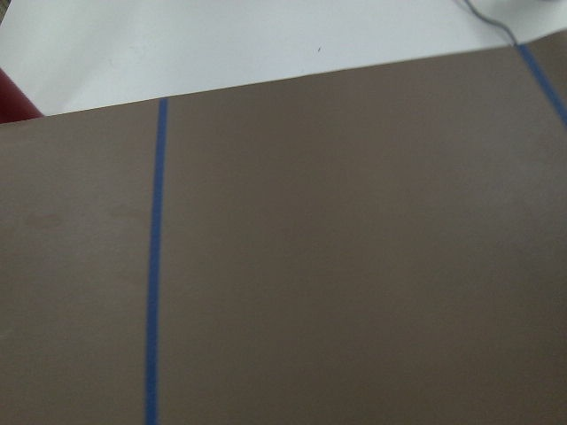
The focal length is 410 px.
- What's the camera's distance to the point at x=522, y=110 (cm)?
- About 35.9cm.
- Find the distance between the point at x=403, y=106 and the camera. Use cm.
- About 38.1cm.
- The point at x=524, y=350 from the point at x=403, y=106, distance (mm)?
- About 224mm.
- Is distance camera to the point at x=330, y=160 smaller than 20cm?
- No.
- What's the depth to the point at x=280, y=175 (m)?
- About 0.376m.
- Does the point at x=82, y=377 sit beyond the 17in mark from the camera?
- No.
